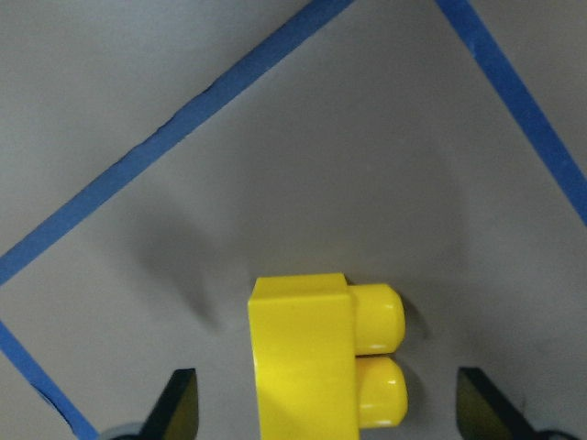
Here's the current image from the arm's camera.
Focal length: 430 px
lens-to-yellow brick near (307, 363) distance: 16.1cm.
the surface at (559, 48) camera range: 16.0cm.
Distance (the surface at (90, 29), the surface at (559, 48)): 17.9cm.
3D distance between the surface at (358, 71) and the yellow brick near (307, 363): 11.3cm.
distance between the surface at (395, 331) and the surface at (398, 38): 11.3cm.
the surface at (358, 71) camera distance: 16.4cm.
